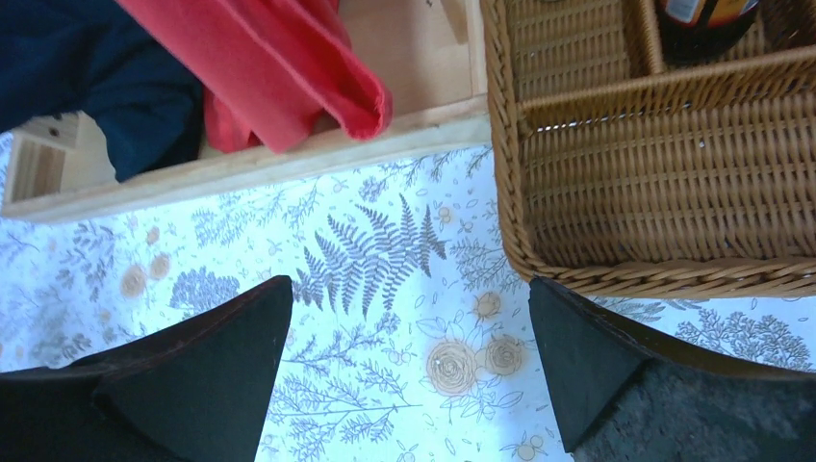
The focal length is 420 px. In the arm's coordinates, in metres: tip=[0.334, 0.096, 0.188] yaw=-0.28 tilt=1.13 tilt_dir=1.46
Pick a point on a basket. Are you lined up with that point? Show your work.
Basket: pixel (655, 156)
Where the gripper would land if it went straight down: (494, 308)
Error right in the picture ≈ 0.121 m
Error up in the picture ≈ 0.105 m
Picture right, in the arm's axes = (cos(yaw), sin(yaw)) = (cos(-0.28), sin(-0.28)) = (0.961, -0.276)
Picture up, in the arm's axes = (-sin(yaw), cos(yaw)) = (0.276, 0.961)
Move = error right × picture right + error up × picture up = 0.121 × (0.961, -0.276) + 0.105 × (0.276, 0.961) = (0.145, 0.068) m
New position = tip + move = (0.334, 0.096) + (0.145, 0.068) = (0.479, 0.164) m
Distance to move = √(0.145² + 0.068²) = 0.160 m
Lined up (within 0.02 m)? 0.160 ≥ 0.02, so no
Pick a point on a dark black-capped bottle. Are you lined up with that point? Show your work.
Dark black-capped bottle: pixel (703, 24)
Where the gripper would land if it went straight down: (494, 308)
Error right in the picture ≈ 0.146 m
Error up in the picture ≈ 0.170 m
Picture right, in the arm's axes = (cos(yaw), sin(yaw)) = (cos(-0.28), sin(-0.28)) = (0.961, -0.276)
Picture up, in the arm's axes = (-sin(yaw), cos(yaw)) = (0.276, 0.961)
Move = error right × picture right + error up × picture up = 0.146 × (0.961, -0.276) + 0.170 × (0.276, 0.961) = (0.187, 0.123) m
New position = tip + move = (0.334, 0.096) + (0.187, 0.123) = (0.521, 0.219) m
Distance to move = √(0.187² + 0.123²) = 0.224 m
Lined up (within 0.02 m)? 0.224 ≥ 0.02, so no
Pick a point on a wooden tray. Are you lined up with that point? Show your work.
Wooden tray: pixel (418, 38)
Where the gripper would land if it went straight down: (494, 308)
Error right in the picture ≈ -0.058 m
Error up in the picture ≈ 0.244 m
Picture right, in the arm's axes = (cos(yaw), sin(yaw)) = (cos(-0.28), sin(-0.28)) = (0.961, -0.276)
Picture up, in the arm's axes = (-sin(yaw), cos(yaw)) = (0.276, 0.961)
Move = error right × picture right + error up × picture up = -0.058 × (0.961, -0.276) + 0.244 × (0.276, 0.961) = (0.012, 0.250) m
New position = tip + move = (0.334, 0.096) + (0.012, 0.250) = (0.346, 0.346) m
Distance to move = √(0.012² + 0.250²) = 0.250 m
Lined up (within 0.02 m)? 0.250 ≥ 0.02, so no
